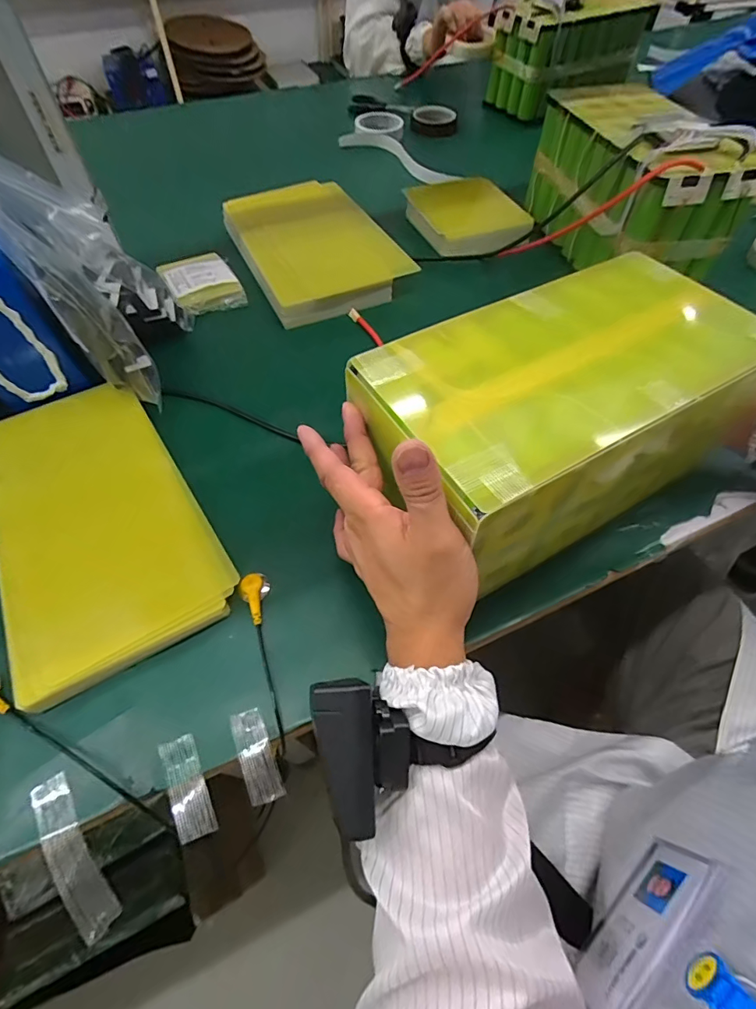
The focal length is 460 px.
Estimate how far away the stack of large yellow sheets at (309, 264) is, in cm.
61.4
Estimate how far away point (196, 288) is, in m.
0.570
